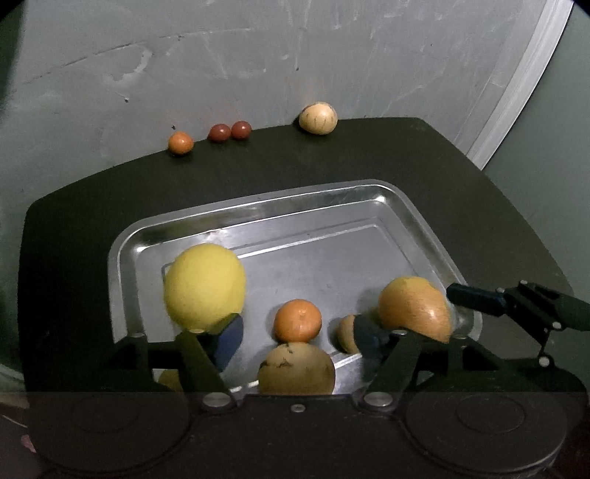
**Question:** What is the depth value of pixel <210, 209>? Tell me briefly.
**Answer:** Somewhere near 207 millimeters.

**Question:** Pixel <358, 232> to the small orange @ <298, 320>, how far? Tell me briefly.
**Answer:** approx 116 millimeters

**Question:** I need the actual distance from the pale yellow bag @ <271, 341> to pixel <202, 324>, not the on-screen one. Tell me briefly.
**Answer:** I don't see any pale yellow bag in this image.

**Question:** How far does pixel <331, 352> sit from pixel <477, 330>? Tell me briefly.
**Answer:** approx 139 millimeters

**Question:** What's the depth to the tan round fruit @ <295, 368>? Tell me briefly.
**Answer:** Its depth is about 134 millimeters.

